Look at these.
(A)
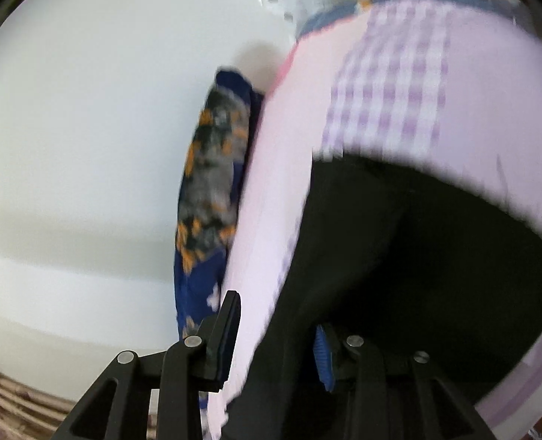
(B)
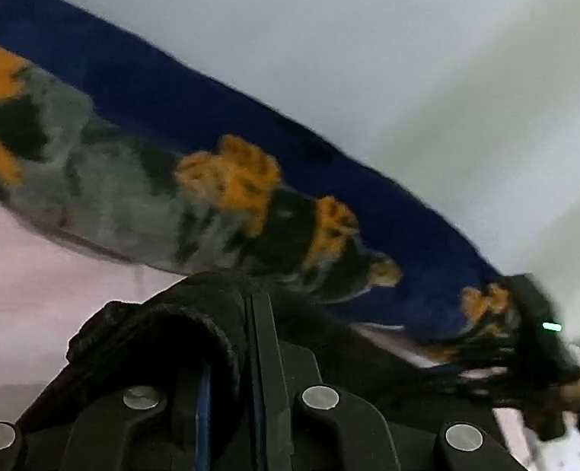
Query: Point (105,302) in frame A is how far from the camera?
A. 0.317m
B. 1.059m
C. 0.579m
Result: C
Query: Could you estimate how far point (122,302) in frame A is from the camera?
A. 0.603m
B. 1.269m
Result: A
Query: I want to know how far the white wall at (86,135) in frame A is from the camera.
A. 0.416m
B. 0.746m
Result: A
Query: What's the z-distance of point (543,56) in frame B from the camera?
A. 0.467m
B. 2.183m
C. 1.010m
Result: A
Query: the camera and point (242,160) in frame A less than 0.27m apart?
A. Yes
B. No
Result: B
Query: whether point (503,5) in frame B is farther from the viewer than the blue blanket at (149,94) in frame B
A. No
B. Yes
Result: B
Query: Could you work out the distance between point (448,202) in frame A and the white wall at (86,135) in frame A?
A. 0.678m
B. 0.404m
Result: A
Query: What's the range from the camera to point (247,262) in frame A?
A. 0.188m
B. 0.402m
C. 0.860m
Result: B
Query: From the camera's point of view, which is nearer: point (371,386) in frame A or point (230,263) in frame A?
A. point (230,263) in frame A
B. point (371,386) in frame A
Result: B
